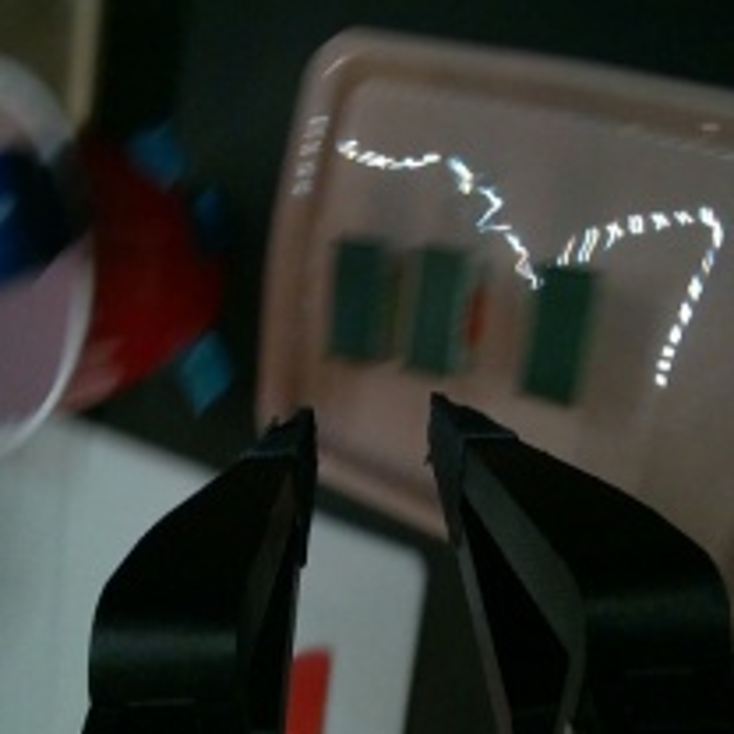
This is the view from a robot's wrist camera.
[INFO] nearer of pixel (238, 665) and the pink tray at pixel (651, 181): pixel (238, 665)
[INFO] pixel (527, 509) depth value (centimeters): 9
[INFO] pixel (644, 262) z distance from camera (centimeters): 21
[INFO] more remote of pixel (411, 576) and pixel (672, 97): pixel (411, 576)
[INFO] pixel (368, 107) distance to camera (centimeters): 24
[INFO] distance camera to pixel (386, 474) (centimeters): 25
